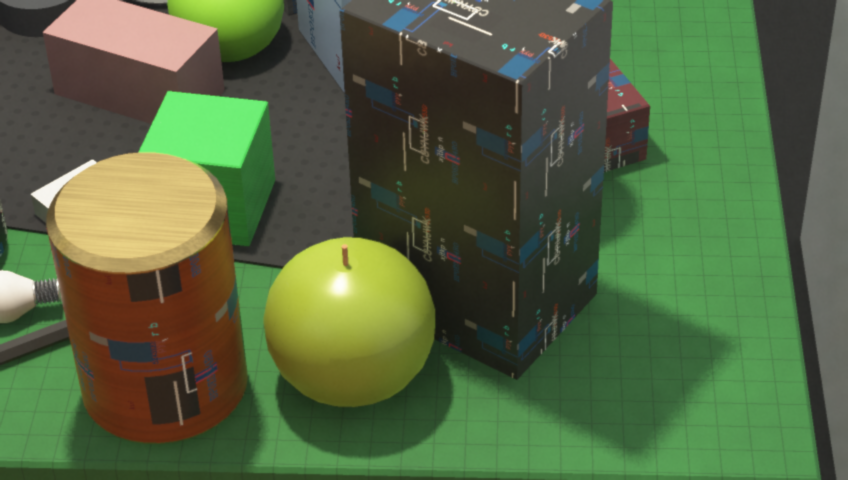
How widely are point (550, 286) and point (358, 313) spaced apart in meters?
0.10

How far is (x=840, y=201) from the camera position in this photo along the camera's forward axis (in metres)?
1.86

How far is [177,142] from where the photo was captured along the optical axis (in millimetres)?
890

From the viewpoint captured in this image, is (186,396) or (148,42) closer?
(186,396)

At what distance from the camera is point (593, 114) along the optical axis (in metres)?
0.80

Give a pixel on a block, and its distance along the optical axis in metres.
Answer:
(130, 57), 0.958 metres

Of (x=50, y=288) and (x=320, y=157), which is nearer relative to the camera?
(x=50, y=288)

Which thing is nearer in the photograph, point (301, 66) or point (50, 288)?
point (50, 288)

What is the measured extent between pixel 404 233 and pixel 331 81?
7.82 inches

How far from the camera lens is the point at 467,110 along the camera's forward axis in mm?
758

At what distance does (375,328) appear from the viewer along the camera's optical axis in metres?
0.79

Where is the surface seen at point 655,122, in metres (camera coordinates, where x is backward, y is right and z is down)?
(-0.977, 0.120, -0.061)

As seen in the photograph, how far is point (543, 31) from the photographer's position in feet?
2.48

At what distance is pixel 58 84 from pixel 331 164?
15.9 cm

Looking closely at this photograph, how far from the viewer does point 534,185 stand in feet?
2.55

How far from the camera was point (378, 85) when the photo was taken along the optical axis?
783mm

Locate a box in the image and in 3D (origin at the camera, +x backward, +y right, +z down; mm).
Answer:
[483, 159], at (-769, 24, -33)

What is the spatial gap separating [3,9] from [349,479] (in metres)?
0.38

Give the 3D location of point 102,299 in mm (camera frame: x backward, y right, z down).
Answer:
(-758, -130, 24)
